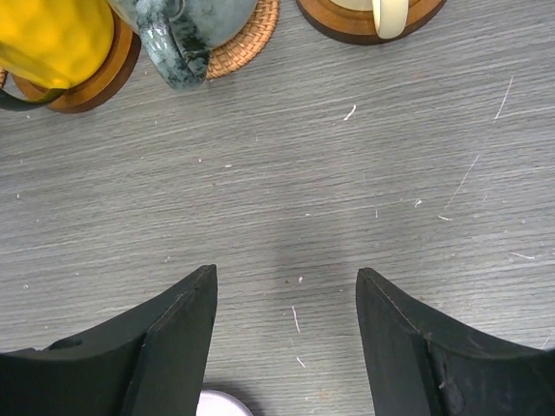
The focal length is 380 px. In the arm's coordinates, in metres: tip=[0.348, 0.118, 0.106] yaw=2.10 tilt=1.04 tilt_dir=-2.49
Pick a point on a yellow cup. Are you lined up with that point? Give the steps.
Yellow cup: at (51, 39)
Where the gripper would land if lowered vertically: (318, 280)
Gap right in the image ≈ -0.155 m
Gap up in the image ≈ 0.147 m
Image right, in the arm's axes = (cos(yaw), sin(yaw)) = (cos(2.10), sin(2.10)) = (-0.505, 0.863)
Image up, in the arm's axes = (-sin(yaw), cos(yaw)) = (-0.863, -0.505)
Move = gap right × image right + gap up × image up = -0.155 × (-0.505, 0.863) + 0.147 × (-0.863, -0.505) = (-0.049, -0.208) m
New position = tip + move = (0.348, 0.118) + (-0.049, -0.208) = (0.299, -0.090) m
Length of the move = √((-0.049)² + (-0.208)²) = 0.214 m
Lined up (within 0.02 m)? 0.214 ≥ 0.02, so no
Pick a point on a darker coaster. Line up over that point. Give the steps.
Darker coaster: at (348, 26)
Where the gripper would land if lowered vertically: (318, 280)
Gap right in the image ≈ 0.025 m
Gap up in the image ≈ 0.159 m
Image right, in the arm's axes = (cos(yaw), sin(yaw)) = (cos(2.10), sin(2.10)) = (-0.505, 0.863)
Image up, in the arm's axes = (-sin(yaw), cos(yaw)) = (-0.863, -0.505)
Move = gap right × image right + gap up × image up = 0.025 × (-0.505, 0.863) + 0.159 × (-0.863, -0.505) = (-0.150, -0.059) m
New position = tip + move = (0.348, 0.118) + (-0.150, -0.059) = (0.198, 0.059) m
Length of the move = √((-0.150)² + (-0.059)²) = 0.161 m
Lined up before the move (within 0.02 m)? 0.161 ≥ 0.02, so no
